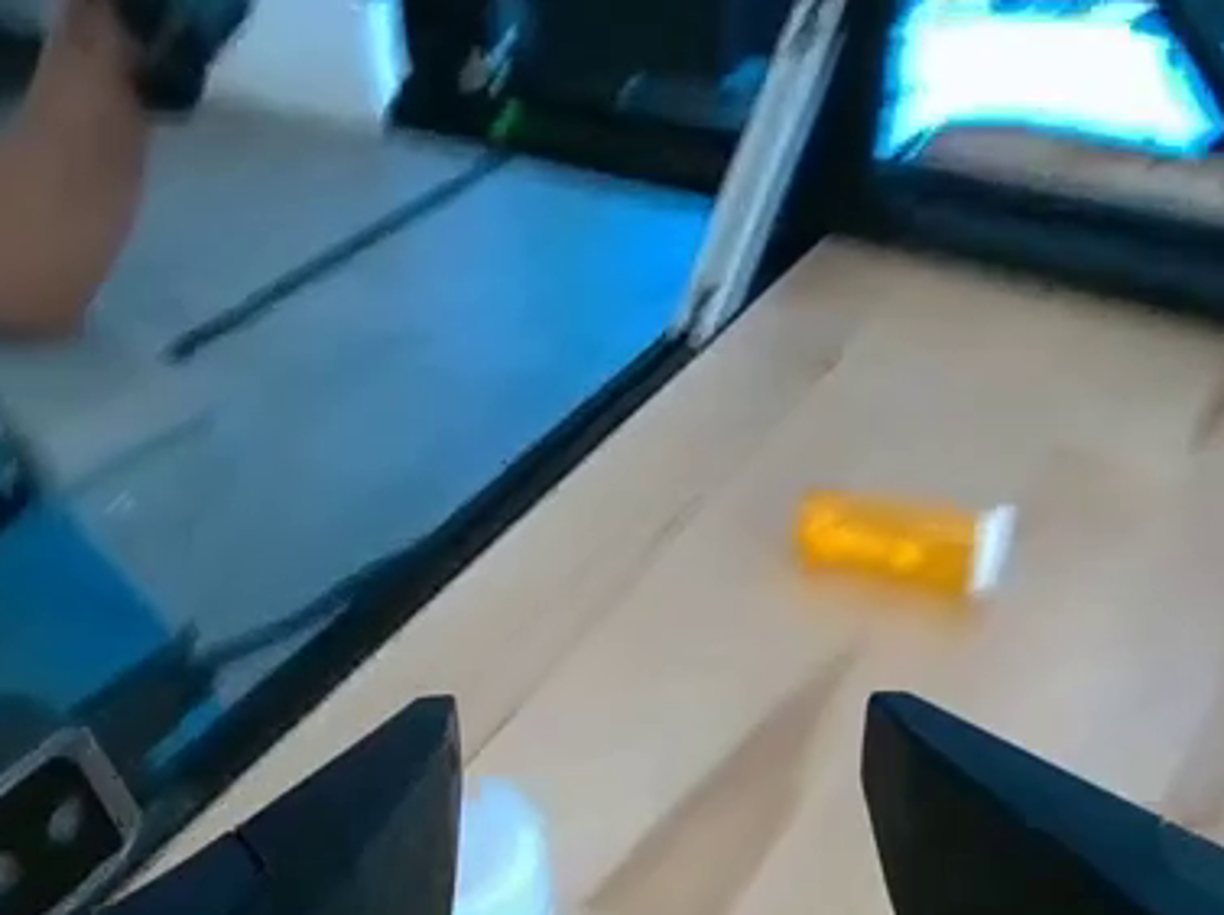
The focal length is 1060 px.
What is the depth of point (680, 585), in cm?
33.9
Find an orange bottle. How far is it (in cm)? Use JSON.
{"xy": [930, 543], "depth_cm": 32.6}
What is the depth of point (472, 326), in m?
1.880
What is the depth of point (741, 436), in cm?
39.6
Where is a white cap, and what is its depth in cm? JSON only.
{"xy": [504, 864], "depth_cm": 20.0}
